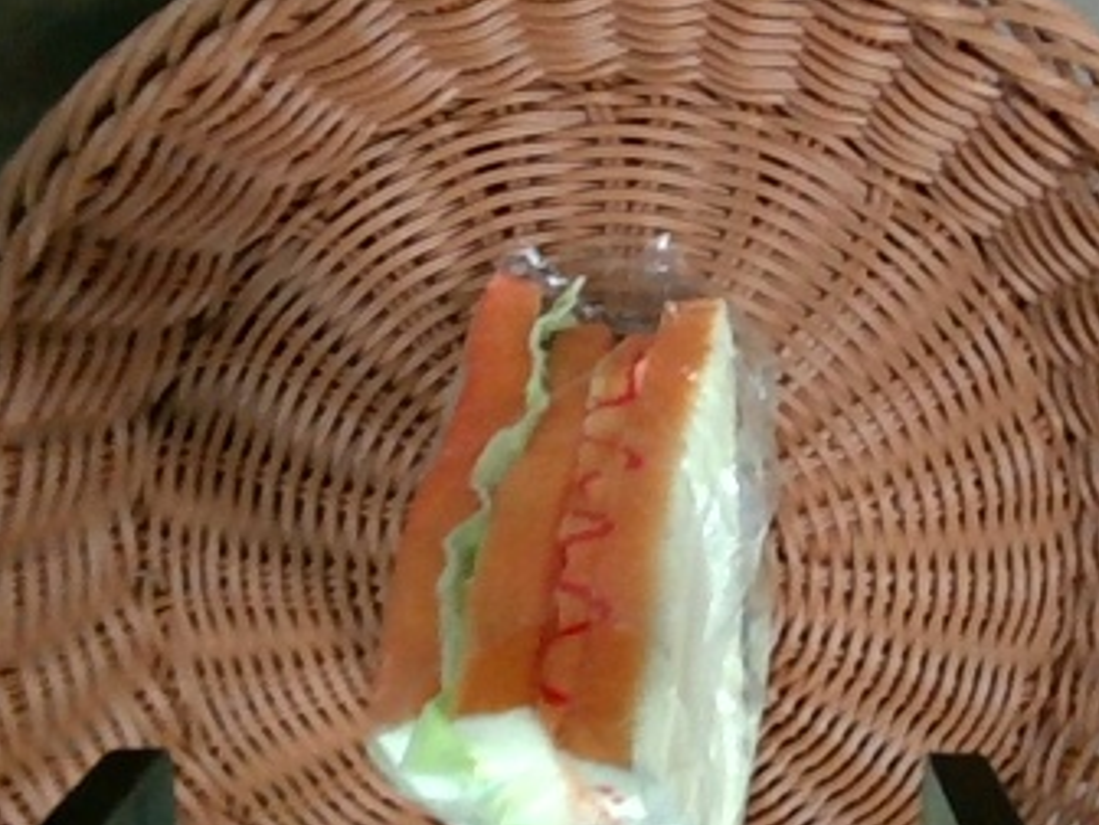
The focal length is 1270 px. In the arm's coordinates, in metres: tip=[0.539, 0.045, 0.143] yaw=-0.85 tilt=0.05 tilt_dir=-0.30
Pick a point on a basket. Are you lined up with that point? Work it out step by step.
Basket: at (1005, 224)
Where the gripper would land: (560, 753)
Gap right in the picture ≈ 0.096 m
Gap up in the picture ≈ 0.066 m
Picture right, in the arm's axes = (cos(yaw), sin(yaw)) = (cos(-0.85), sin(-0.85)) = (0.660, -0.751)
Picture up, in the arm's axes = (-sin(yaw), cos(yaw)) = (0.751, 0.660)
Move = gap right × picture right + gap up × picture up = 0.096 × (0.660, -0.751) + 0.066 × (0.751, 0.660) = (0.113, -0.029) m
Target = tip + move = (0.539, 0.045) + (0.113, -0.029) = (0.652, 0.016) m
Length of the move = √(0.113² + (-0.029)²) = 0.117 m
Lined up (within 0.02 m)? 0.117 ≥ 0.02, so no
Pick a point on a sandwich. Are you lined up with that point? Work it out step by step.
Sandwich: at (570, 587)
Where the gripper would land: (560, 753)
Gap right in the picture ≈ 0.002 m
Gap up in the picture ≈ 0.016 m
Picture right, in the arm's axes = (cos(yaw), sin(yaw)) = (cos(-0.85), sin(-0.85)) = (0.660, -0.751)
Picture up, in the arm's axes = (-sin(yaw), cos(yaw)) = (0.751, 0.660)
Move = gap right × picture right + gap up × picture up = 0.002 × (0.660, -0.751) + 0.016 × (0.751, 0.660) = (0.013, 0.009) m
Target = tip + move = (0.539, 0.045) + (0.013, 0.009) = (0.552, 0.054) m
Length of the move = √(0.013² + 0.009²) = 0.016 m
Lined up (within 0.02 m)? 0.016 < 0.02, so yes
